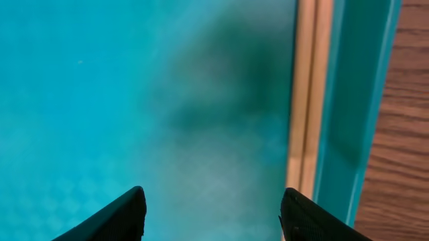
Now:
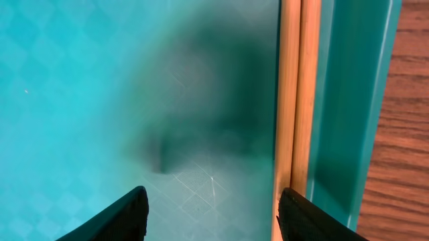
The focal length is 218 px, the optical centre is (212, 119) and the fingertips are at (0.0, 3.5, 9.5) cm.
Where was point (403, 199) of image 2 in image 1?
[409, 165]
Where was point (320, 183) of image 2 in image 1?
[330, 146]
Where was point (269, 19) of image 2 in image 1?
out of view
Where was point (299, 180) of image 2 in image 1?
[312, 147]
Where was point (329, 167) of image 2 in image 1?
[338, 136]
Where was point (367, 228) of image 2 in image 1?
[374, 193]
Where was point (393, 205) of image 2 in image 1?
[399, 172]
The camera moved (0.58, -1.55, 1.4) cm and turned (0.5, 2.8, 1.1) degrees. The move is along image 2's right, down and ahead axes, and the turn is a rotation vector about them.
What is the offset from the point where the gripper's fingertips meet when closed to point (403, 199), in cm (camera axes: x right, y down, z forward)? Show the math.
In image 1: (409, 165)
Lens distortion: small
With the camera's turn undone = (409, 165) rotated by (-0.5, -2.8, -1.1) degrees = (392, 162)
Shift in y = 162 - 199 = -37 px
Pixels from centre = 162 - 119 = 43 px
Depth = (focal length · move down - pixels from centre · move ahead) / shift = (218 · (-1.55) - 43 · 1.4) / (-37) = (-337.9 - 60.2) / (-37) = -398.1 / (-37) = 10.8 cm
Right of the camera = (x - centre x) · depth / focal length = (403 - 212) · 10.8 / 218 = 9.5 cm
Down from the camera = (y - centre y) · depth / focal length = (199 - 119) · 10.8 / 218 = 4.0 cm
From the fingertips = (right, down, depth) - fingertips = (9.5, 4.0, 10.8) - (0.0, 3.5, 9.5) = (9.5, 0.5, 1.3) cm
Would the fingertips close on that exact spot? no
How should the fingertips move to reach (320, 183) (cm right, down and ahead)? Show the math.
In image 1: (330, 146)
Lens distortion: small
With the camera's turn undone = (330, 146) rotated by (-0.5, -2.8, -1.1) degrees = (317, 145)
Shift in y = 145 - 183 = -38 px
Pixels from centre = 145 - 119 = 26 px
Depth = (focal length · move down - pixels from centre · move ahead) / shift = (218 · (-1.55) - 26 · 1.4) / (-38) = (-337.9 - 36.4) / (-38) = -374.3 / (-38) = 9.8 cm
Right of the camera = (x - centre x) · depth / focal length = (320 - 212) · 9.8 / 218 = 4.9 cm
Down from the camera = (y - centre y) · depth / focal length = (183 - 119) · 9.8 / 218 = 2.9 cm
From the fingertips = (right, down, depth) - fingertips = (4.9, 2.9, 9.8) - (0.0, 3.5, 9.5) = (4.9, -0.6, 0.3) cm
Would the fingertips close on that exact spot? maybe
